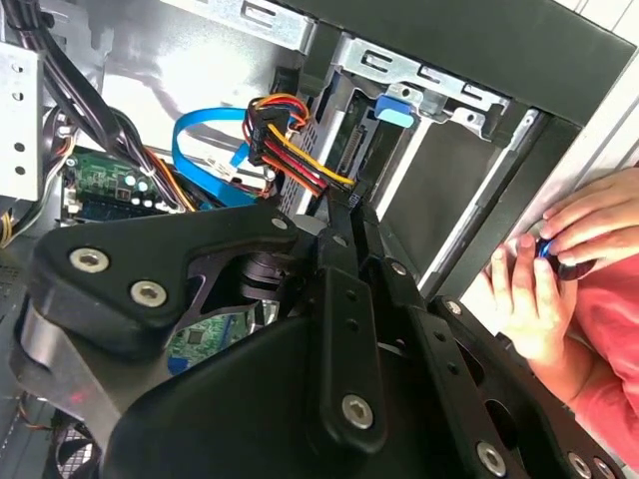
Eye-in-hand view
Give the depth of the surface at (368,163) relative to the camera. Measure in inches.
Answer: 7.6in
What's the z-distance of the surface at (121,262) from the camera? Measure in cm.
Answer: 7.5cm
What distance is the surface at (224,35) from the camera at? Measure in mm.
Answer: 286mm
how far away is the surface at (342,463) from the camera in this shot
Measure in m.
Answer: 0.062m
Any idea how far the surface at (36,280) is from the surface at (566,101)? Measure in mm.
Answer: 199mm
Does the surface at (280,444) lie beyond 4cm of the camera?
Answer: yes
